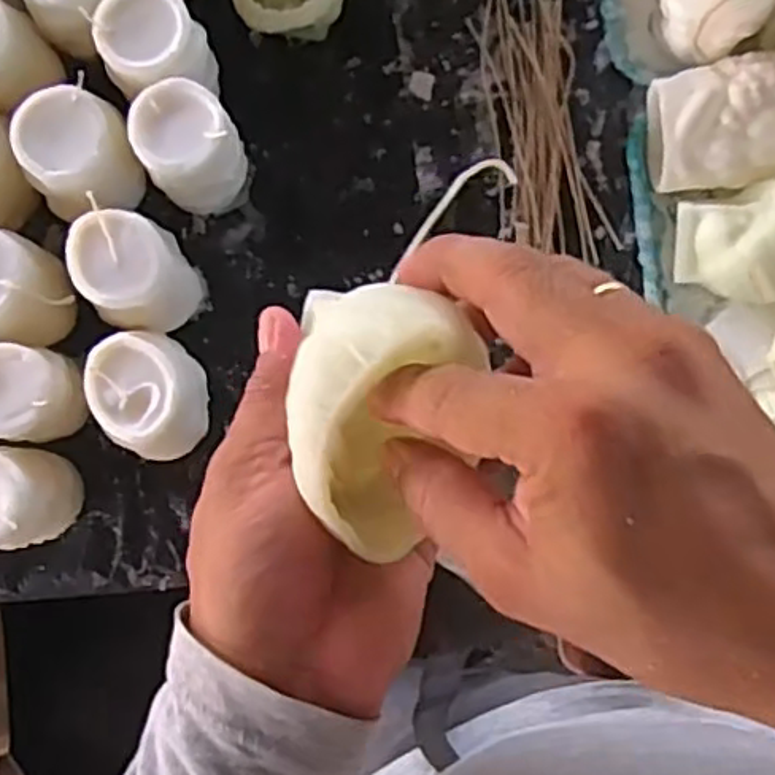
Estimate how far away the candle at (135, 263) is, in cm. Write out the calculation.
Edges: (67, 272), (199, 273)
Actual size ≈ 8.7 cm
Size in the image = √((199 - 67)² + (273 - 272)²) = 132 px
Focal length ≈ 900 px
Depth = focal length · actual size / size in the image = 900 · 8.7 / 132 = 59.3 cm
